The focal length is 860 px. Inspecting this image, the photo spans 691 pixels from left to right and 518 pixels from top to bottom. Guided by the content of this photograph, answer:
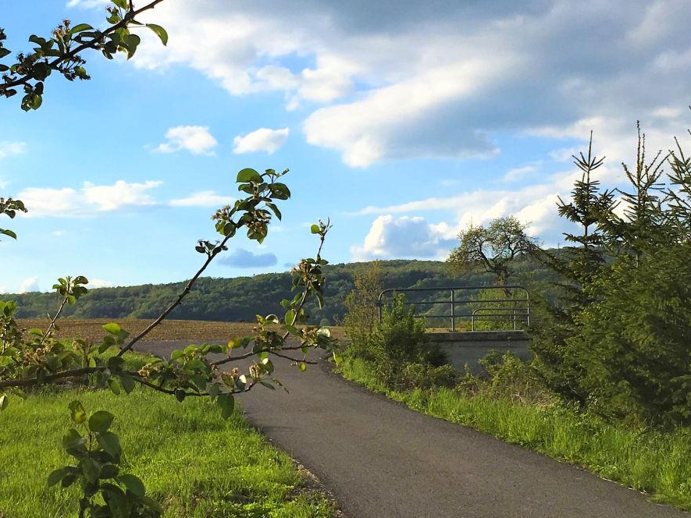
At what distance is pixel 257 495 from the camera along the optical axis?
952cm

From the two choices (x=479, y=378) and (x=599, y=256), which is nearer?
(x=599, y=256)

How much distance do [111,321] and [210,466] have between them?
9203 mm

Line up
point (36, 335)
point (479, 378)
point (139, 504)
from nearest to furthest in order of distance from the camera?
1. point (139, 504)
2. point (36, 335)
3. point (479, 378)

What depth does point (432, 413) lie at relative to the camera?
1621 centimetres

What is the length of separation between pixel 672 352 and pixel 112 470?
1109 centimetres

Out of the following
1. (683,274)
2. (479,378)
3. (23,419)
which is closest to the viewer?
(683,274)

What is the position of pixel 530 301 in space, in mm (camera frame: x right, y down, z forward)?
(3584, 887, 18299)

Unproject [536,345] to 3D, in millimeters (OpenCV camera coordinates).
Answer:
(3378, 1624, 16651)

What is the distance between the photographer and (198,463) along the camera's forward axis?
11042 mm

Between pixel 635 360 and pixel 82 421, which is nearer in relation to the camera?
pixel 82 421

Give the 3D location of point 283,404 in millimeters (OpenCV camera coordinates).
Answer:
(-1322, 3008, 17668)

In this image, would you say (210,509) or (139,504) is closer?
(139,504)

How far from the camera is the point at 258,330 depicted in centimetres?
238

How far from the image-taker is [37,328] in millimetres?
2756

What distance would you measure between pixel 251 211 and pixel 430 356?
68.9 ft

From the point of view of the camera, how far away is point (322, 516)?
852cm

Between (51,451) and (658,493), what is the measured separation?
24.8 feet

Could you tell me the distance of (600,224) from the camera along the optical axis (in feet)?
51.9

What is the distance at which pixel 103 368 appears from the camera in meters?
2.08

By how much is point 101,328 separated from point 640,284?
1147 centimetres

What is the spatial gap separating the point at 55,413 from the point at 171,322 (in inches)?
1017

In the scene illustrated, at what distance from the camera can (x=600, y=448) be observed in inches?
461
